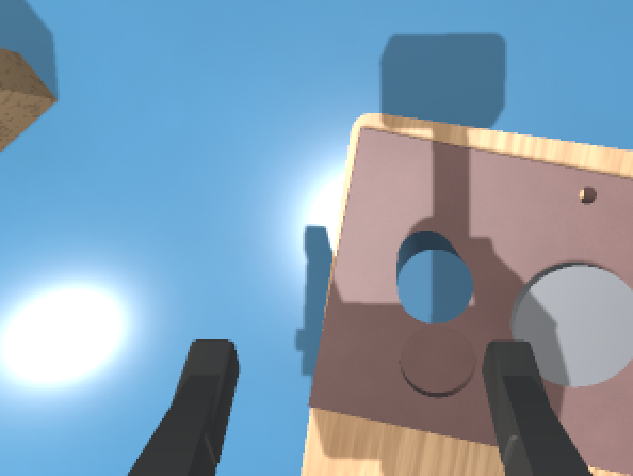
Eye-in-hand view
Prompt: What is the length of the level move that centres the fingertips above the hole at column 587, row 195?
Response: approximately 9.2 centimetres

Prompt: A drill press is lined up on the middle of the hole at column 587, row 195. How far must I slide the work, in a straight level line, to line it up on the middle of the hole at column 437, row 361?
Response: approximately 9.3 centimetres

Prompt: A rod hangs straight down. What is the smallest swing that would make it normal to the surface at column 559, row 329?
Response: approximately 0 deg

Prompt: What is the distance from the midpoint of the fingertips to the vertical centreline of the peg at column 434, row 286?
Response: approximately 2.2 centimetres

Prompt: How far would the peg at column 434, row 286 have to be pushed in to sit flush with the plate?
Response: approximately 5.4 centimetres

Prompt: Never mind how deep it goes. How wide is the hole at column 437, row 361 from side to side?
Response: approximately 3.3 centimetres

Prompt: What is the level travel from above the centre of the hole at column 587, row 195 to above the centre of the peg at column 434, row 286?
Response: approximately 7.0 centimetres

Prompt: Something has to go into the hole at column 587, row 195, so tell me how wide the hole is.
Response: approximately 0.7 centimetres

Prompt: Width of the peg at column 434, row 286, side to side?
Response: approximately 2.4 centimetres

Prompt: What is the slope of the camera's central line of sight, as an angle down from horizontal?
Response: approximately 79 deg

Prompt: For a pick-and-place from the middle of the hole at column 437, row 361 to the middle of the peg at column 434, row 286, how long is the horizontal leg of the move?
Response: approximately 4.5 centimetres

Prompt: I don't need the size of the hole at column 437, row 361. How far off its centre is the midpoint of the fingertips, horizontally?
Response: approximately 4.7 centimetres

